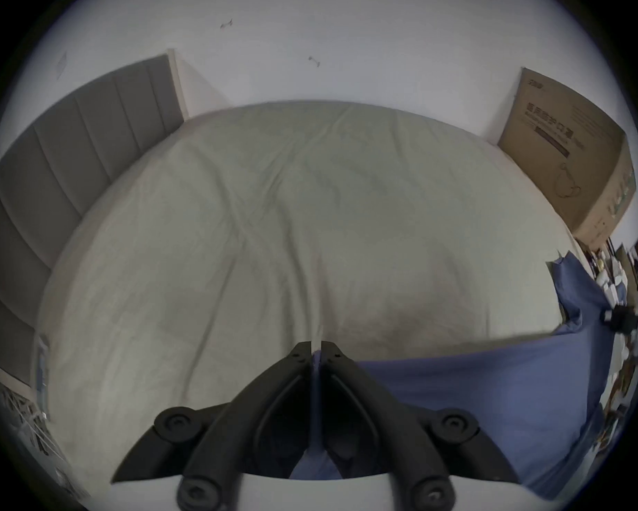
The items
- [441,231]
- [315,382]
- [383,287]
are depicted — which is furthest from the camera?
[441,231]

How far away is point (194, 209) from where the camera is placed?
0.225 m

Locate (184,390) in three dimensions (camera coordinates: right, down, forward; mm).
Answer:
(-110, 110, 110)

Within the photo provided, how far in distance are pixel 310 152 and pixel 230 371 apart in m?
0.329

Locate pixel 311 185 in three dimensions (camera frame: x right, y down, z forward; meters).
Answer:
(-0.010, -0.094, 0.250)

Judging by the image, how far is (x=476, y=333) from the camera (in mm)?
140

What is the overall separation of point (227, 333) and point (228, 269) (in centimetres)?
6.3

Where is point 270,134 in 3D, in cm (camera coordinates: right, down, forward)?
(-10.4, -26.1, 36.6)

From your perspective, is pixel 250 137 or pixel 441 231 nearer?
pixel 441 231

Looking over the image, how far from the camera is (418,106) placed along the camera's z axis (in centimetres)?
59.5

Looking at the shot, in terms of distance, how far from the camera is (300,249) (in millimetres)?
190

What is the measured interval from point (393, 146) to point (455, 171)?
5.38 inches

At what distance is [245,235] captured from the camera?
19.9 centimetres

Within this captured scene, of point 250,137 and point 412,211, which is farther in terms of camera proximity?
point 250,137

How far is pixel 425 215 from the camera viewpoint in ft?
0.738

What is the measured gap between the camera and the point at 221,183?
257 mm

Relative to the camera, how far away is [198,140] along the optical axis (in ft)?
1.277

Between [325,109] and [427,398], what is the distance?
705mm

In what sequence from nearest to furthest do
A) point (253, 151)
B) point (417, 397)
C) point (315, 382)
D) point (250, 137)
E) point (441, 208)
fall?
point (315, 382) → point (417, 397) → point (441, 208) → point (253, 151) → point (250, 137)

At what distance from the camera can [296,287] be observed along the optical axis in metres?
0.167

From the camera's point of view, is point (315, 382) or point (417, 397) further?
point (417, 397)

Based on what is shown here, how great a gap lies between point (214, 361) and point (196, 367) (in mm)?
19

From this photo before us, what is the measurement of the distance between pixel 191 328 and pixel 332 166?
0.913ft
